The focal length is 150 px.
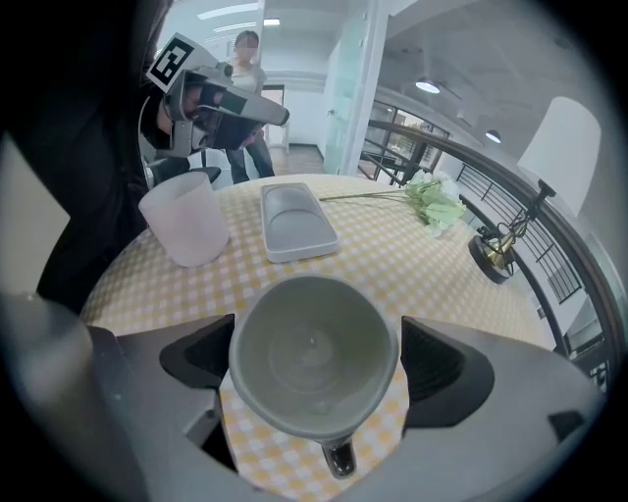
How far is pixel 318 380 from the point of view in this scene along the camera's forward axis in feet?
0.287

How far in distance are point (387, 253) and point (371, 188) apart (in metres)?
0.222

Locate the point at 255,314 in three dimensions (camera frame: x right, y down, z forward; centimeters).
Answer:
(-3.5, 4.0, 8.0)

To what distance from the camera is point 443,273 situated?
0.190 m

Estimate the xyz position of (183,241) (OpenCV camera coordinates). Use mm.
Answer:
(-140, -6, 127)

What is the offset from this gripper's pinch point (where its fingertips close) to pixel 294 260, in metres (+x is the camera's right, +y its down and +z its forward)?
(-0.018, -0.037, 0.075)

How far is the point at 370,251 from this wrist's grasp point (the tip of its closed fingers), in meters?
0.140

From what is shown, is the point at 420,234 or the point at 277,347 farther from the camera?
the point at 420,234

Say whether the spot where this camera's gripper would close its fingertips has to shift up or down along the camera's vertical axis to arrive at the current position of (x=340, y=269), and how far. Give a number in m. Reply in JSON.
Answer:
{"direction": "up", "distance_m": 0.026}

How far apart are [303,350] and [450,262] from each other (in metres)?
0.278

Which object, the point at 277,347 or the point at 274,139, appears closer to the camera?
the point at 277,347

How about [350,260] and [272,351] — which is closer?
[272,351]

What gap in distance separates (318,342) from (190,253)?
0.164 metres

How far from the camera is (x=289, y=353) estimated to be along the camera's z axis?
9.6 centimetres

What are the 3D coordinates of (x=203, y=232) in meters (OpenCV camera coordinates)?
(-0.124, -0.016, 0.143)

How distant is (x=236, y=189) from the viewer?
0.957 ft

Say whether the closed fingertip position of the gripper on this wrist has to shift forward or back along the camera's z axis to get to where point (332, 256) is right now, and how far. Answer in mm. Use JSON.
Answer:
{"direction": "forward", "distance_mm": 86}

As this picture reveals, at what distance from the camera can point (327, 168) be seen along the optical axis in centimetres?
200.7

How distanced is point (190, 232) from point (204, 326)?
11.4 centimetres

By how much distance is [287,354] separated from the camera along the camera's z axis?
0.095 m

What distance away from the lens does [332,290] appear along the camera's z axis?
95 mm

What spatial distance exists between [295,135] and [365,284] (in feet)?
14.334

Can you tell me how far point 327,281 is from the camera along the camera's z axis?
0.094 meters

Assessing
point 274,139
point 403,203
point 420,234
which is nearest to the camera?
point 420,234

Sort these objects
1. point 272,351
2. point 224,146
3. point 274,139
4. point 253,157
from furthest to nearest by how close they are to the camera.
1. point 274,139
2. point 253,157
3. point 224,146
4. point 272,351

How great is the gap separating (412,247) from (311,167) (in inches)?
108.86

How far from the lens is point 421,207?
0.265 meters
